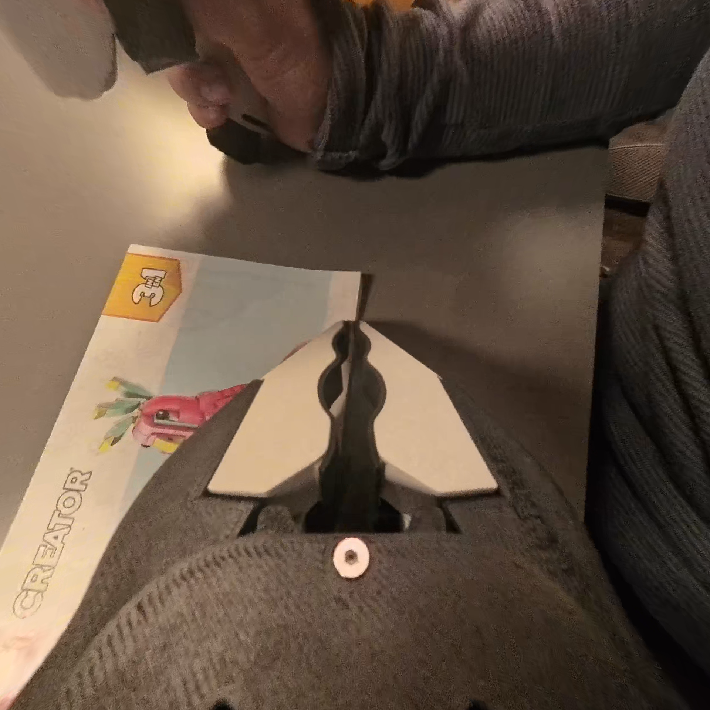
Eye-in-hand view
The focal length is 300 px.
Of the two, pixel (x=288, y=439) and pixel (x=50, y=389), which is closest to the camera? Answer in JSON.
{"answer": "pixel (x=288, y=439)"}
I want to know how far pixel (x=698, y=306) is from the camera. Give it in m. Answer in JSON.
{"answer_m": 0.134}
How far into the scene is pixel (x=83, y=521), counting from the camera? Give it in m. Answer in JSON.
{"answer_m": 0.121}
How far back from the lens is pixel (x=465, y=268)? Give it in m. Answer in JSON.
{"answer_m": 0.172}
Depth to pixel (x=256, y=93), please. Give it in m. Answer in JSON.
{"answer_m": 0.147}
